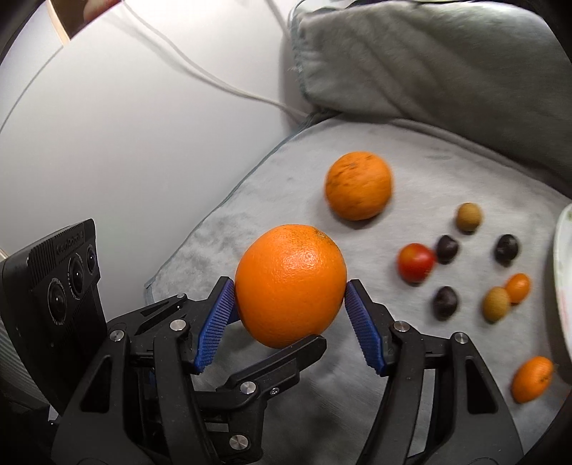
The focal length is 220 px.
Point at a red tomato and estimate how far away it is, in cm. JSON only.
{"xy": [415, 260], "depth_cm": 14.8}
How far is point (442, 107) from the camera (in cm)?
20.3
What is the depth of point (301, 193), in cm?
28.2
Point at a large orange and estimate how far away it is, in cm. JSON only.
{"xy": [290, 277], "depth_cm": 9.8}
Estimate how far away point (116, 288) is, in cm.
28.1
